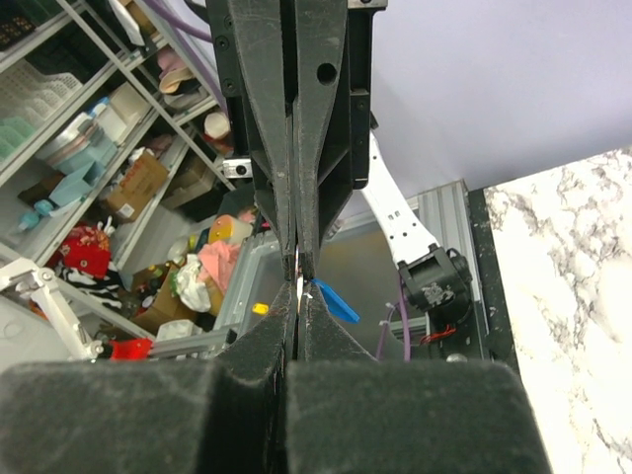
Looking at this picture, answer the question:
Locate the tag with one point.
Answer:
(338,302)

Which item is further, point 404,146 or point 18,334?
point 18,334

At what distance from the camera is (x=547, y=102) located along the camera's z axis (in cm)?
62.6

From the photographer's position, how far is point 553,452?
43.3cm

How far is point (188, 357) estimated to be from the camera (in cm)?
87.5

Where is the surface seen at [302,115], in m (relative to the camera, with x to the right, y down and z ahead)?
(-0.006, -0.049, 0.154)

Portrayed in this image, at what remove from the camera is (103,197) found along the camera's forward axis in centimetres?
203.0

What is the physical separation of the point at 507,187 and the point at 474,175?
7.3cm

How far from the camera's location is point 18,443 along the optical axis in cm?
3.0

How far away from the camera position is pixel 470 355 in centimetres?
54.5

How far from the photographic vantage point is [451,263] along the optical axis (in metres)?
0.501

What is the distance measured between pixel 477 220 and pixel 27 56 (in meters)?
2.505

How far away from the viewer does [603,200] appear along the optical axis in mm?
587

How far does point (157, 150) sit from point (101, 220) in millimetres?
712

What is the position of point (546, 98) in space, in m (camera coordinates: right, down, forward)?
(0.370, -0.229, 0.622)

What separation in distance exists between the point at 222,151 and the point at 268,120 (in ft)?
8.329

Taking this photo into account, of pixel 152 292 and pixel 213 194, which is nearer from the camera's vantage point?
pixel 152 292

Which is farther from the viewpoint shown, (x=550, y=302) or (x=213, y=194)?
(x=213, y=194)

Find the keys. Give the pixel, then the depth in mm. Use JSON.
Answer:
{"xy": [298, 280], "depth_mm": 144}
